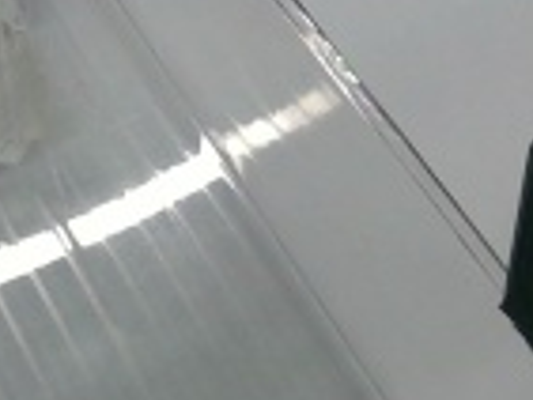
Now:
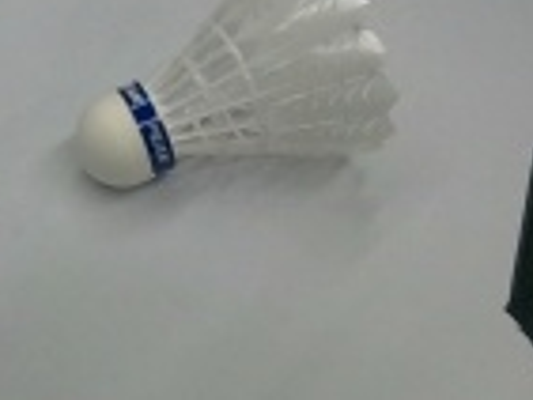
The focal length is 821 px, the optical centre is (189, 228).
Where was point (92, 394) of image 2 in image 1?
out of view
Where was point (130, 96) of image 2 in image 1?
out of view
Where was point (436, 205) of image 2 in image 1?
out of view
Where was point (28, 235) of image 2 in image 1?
out of view
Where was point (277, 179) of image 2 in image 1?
out of view
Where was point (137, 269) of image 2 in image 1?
out of view
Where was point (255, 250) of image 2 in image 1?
out of view
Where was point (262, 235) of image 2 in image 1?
out of view
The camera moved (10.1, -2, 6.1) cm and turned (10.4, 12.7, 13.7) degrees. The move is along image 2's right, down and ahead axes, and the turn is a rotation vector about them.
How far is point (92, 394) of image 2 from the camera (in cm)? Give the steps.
In image 1: out of view, so can't triangulate
Depth ≈ 19.2 cm
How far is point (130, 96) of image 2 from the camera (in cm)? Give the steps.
In image 1: out of view, so can't triangulate
Depth ≈ 21.5 cm
